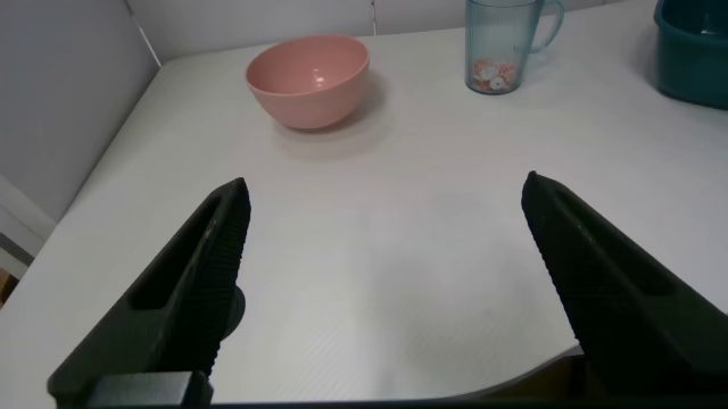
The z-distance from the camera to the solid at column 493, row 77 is 442 millimeters.
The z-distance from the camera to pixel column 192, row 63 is 650 millimeters.
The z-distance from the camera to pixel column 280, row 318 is 288 millimeters.
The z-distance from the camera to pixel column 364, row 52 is 436 millimeters.
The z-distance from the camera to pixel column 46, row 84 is 412 millimeters.
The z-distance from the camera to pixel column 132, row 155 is 475 millimeters.
